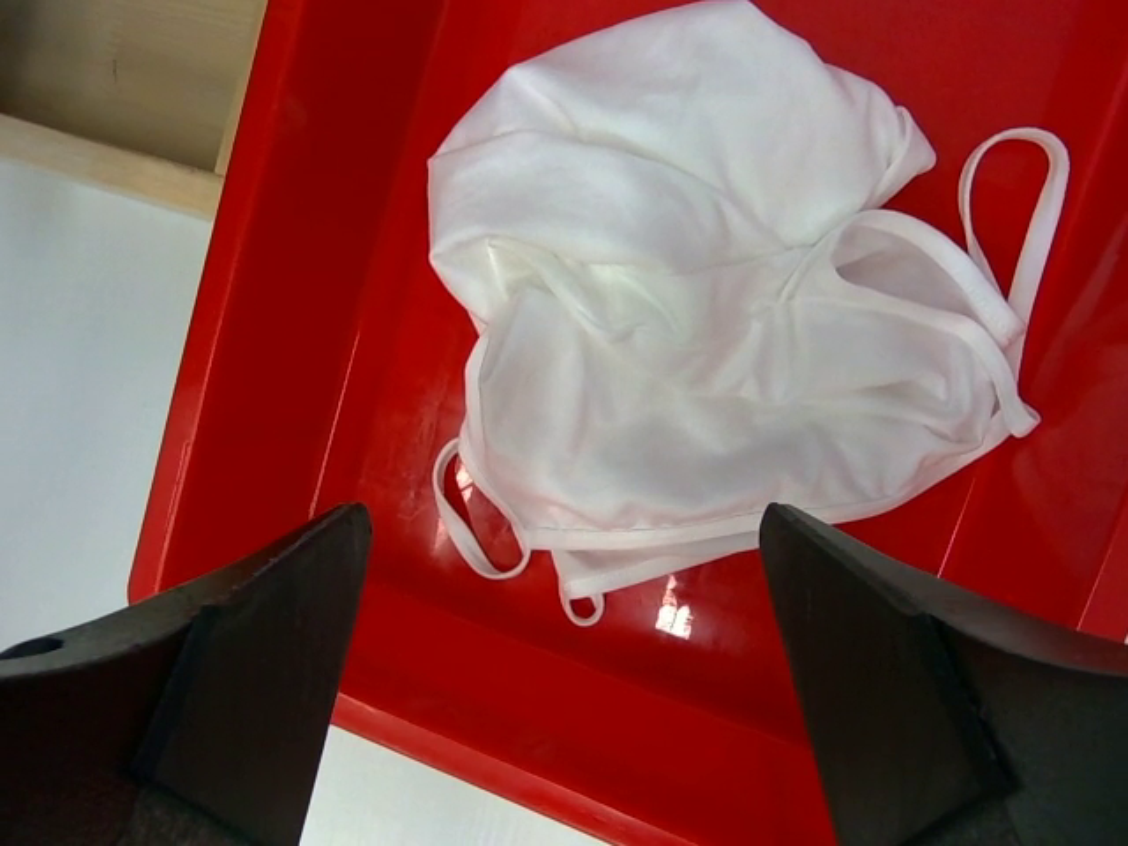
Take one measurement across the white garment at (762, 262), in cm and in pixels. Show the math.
Actual size: about 22.2 cm
Endpoints: (465, 376), (1063, 148)
Size in pixels = sqrt((1063 - 465)^2 + (376 - 148)^2) = 640 px
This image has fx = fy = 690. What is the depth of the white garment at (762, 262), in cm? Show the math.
Depth = focal length * actual size / size in pixels = 690 * 22.2 / 640 = 23.9 cm
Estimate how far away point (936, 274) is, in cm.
23.8
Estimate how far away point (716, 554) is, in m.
0.260
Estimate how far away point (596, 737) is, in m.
0.237
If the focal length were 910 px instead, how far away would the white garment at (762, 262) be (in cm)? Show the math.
Depth = focal length * actual size / size in pixels = 910 * 22.2 / 640 = 31.6 cm
